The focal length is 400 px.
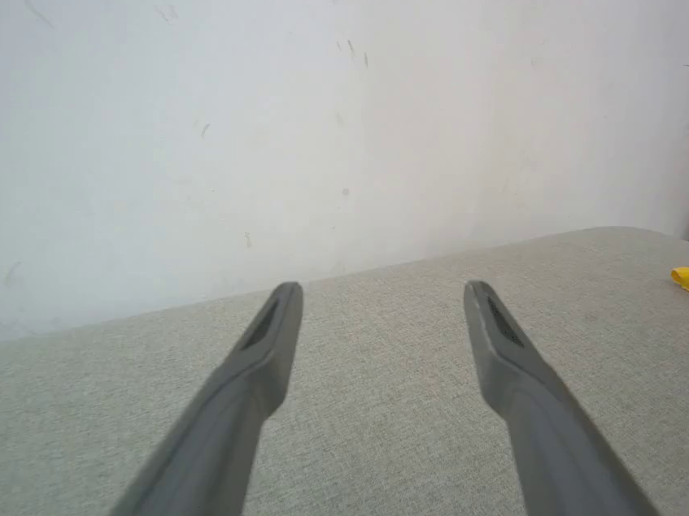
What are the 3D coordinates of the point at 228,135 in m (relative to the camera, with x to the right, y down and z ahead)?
(-0.120, -0.129, 0.432)

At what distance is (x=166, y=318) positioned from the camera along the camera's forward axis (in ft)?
1.084

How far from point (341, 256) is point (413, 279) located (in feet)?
0.636

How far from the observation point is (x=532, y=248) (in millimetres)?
426

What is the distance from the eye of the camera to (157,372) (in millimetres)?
272

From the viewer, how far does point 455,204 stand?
571 millimetres

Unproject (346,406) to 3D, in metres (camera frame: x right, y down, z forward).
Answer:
(0.002, 0.083, 0.231)

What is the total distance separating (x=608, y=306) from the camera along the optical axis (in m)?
0.308

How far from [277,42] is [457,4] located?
22.2cm

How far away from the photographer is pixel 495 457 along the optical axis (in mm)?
194

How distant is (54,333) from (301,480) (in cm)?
23.9

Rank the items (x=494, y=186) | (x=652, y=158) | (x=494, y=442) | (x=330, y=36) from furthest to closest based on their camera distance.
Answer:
(x=652, y=158)
(x=494, y=186)
(x=330, y=36)
(x=494, y=442)

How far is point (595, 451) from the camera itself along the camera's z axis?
56 mm

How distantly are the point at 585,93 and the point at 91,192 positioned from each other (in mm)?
665

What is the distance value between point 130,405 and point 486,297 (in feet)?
0.754

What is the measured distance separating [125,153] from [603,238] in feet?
1.751

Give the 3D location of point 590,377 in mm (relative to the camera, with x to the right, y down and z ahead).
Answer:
(153, 76, 237)

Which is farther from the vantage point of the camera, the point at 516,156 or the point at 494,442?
the point at 516,156

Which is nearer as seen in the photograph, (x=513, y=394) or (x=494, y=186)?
(x=513, y=394)

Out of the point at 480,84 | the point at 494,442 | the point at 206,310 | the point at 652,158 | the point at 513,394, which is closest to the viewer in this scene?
the point at 513,394

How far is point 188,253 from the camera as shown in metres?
0.473

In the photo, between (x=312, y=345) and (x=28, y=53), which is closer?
(x=312, y=345)

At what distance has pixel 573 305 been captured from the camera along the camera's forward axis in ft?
1.024
